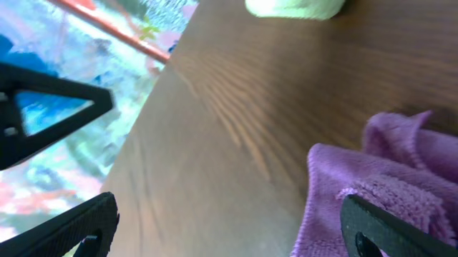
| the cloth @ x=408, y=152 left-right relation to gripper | Right. |
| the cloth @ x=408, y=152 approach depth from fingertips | 3.7 cm. |
